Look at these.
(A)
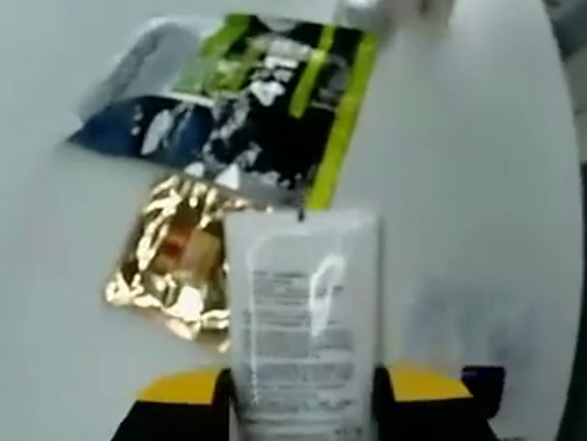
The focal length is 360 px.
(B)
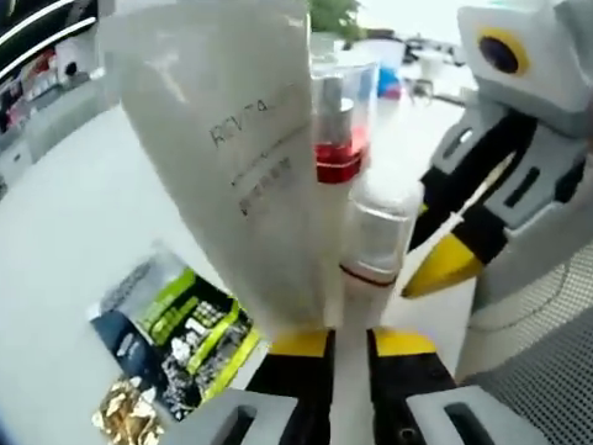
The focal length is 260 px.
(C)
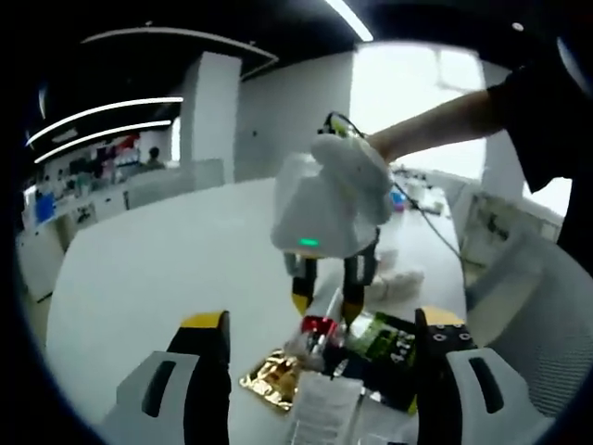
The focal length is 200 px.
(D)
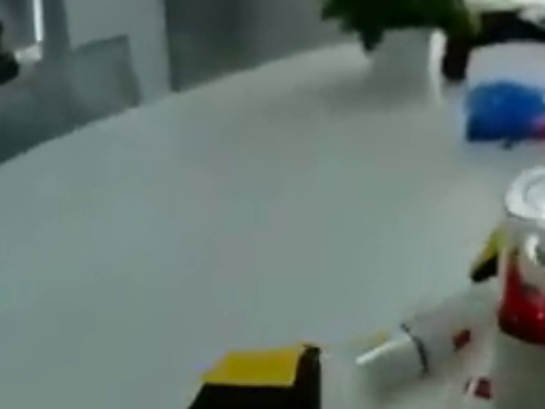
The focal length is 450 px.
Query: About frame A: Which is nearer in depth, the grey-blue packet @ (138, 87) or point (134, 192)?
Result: Point (134, 192).
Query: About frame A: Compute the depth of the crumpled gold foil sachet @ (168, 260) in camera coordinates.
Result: 0.144m.
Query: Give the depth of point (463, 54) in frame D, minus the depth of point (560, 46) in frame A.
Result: 0.700m.
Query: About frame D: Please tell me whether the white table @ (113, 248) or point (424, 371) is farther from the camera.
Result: The white table @ (113, 248).
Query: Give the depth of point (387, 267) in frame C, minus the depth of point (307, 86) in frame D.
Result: -0.674m.
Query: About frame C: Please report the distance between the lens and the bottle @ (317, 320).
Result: 0.187m.
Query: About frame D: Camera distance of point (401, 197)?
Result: 0.478m.
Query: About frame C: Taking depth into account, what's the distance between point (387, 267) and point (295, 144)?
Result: 2.598m.
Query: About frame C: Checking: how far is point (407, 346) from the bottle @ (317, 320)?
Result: 0.111m.
